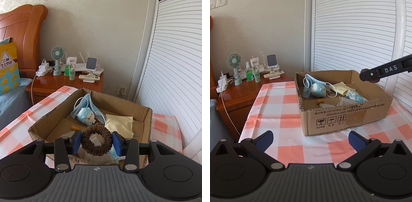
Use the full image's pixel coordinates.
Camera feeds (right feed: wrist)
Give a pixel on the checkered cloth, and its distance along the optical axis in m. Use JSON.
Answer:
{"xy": [275, 108], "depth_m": 0.354}

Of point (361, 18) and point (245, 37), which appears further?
point (245, 37)

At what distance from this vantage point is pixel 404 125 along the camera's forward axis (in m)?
0.274

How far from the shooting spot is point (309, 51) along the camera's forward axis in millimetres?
1036

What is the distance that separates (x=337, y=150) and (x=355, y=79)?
1.094 ft

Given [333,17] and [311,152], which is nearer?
[311,152]

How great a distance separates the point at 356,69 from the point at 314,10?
658 mm

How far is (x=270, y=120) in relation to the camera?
307 mm

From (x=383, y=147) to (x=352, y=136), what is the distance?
0.053m

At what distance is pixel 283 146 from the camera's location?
0.240 m

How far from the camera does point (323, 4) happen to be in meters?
0.688

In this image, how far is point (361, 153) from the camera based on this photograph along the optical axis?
2.71 inches

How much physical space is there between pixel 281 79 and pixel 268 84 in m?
0.211

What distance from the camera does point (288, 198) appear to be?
3.4 centimetres

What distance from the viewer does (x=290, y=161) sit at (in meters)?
0.209

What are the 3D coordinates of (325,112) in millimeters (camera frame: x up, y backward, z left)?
(-24, -232, -29)

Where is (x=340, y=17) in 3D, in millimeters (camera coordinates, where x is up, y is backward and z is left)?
(570, -616, -199)

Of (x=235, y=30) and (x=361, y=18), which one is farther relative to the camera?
(x=235, y=30)
